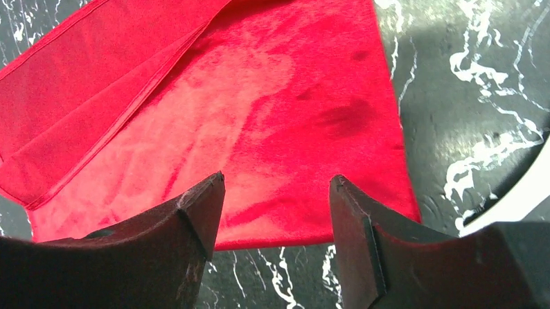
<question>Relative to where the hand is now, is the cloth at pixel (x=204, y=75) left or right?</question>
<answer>left</answer>
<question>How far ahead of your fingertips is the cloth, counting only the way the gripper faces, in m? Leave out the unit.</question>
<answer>0.114</answer>
